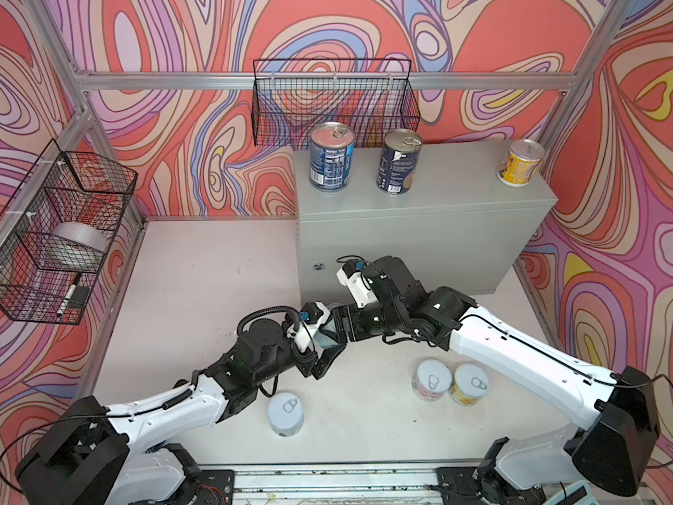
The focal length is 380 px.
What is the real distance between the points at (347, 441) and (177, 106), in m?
0.91
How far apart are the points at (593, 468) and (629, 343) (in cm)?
47.8
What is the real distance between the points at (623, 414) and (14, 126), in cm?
105.1
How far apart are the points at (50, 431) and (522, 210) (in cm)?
89.2
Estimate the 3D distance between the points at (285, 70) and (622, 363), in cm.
99.9
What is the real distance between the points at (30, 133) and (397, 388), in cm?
96.7
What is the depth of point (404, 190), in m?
0.80
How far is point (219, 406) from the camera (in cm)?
57.5
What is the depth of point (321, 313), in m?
0.69
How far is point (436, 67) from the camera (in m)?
0.95
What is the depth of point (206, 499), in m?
0.73
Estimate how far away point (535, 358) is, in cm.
47.3
